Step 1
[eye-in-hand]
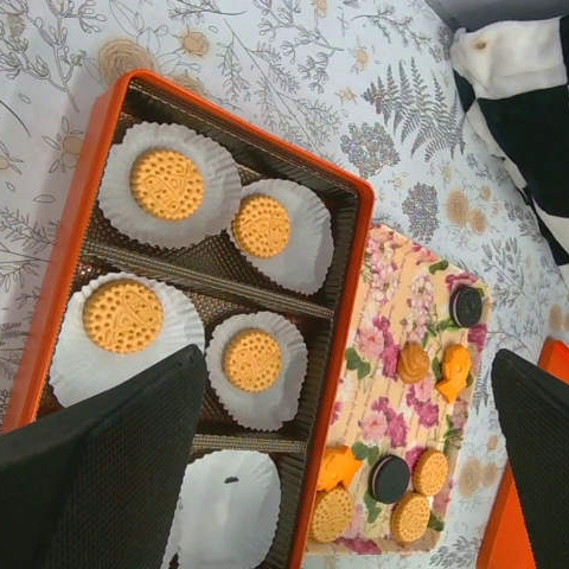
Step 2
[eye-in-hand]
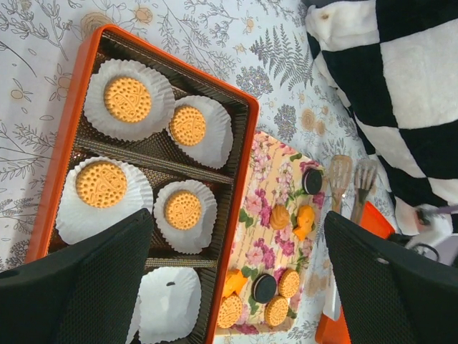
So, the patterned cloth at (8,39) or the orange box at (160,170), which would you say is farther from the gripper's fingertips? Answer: The patterned cloth
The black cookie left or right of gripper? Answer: Right
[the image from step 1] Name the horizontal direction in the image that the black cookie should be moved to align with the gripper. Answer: Left
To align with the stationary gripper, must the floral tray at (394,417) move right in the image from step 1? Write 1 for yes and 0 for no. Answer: 0
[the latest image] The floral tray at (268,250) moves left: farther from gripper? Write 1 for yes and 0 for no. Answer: 0
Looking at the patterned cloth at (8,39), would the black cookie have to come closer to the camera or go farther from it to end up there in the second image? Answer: Closer
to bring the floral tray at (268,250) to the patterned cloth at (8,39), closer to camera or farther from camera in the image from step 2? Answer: Closer
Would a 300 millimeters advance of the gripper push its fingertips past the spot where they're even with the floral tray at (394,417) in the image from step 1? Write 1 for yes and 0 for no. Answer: 1
